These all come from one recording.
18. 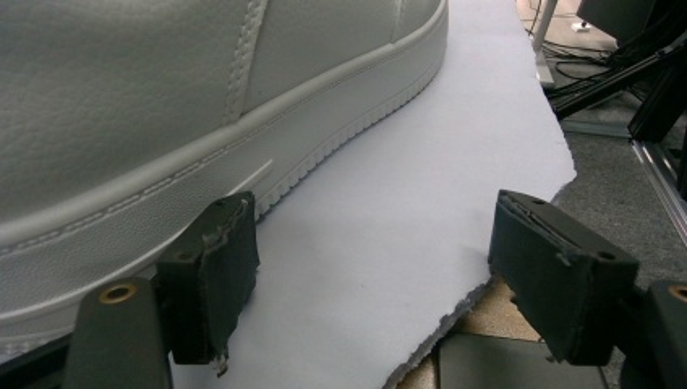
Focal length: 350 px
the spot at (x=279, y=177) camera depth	11.2cm
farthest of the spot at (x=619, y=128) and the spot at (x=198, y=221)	the spot at (x=619, y=128)
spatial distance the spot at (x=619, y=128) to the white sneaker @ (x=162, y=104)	147.2cm
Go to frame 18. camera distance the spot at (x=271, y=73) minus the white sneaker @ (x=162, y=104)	2.2cm
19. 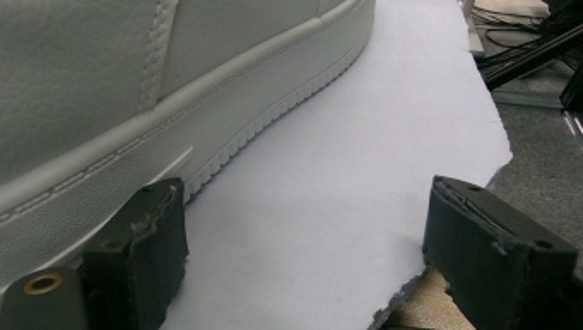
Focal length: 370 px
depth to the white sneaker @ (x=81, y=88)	6.9cm
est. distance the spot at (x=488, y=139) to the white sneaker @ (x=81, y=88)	13.2cm
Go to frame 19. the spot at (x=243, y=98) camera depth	11.8cm
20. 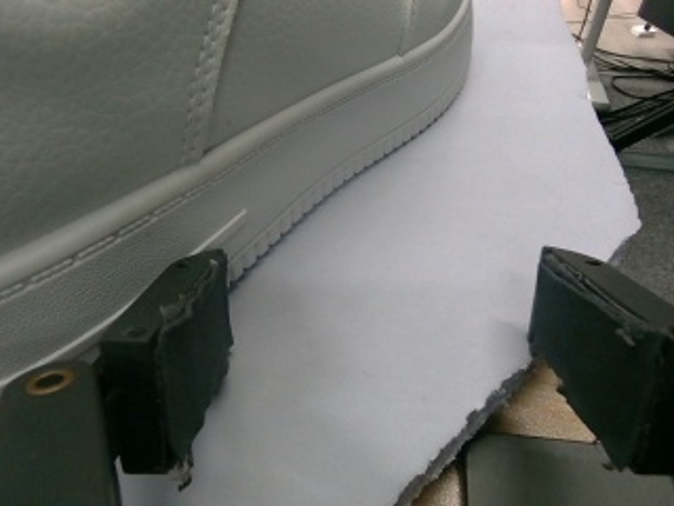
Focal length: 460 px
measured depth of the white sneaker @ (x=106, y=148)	7.2cm
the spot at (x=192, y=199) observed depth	9.1cm
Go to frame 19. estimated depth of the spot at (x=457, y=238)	8.1cm
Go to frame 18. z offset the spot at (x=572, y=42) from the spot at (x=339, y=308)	153.6cm
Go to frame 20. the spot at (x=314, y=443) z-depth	8.9cm
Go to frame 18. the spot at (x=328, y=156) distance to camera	13.9cm
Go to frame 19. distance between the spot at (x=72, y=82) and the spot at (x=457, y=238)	8.3cm
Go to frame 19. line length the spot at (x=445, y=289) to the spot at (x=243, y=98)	8.3cm
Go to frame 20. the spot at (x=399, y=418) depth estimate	9.2cm
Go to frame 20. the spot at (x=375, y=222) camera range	13.3cm
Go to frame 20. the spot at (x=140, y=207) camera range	8.1cm
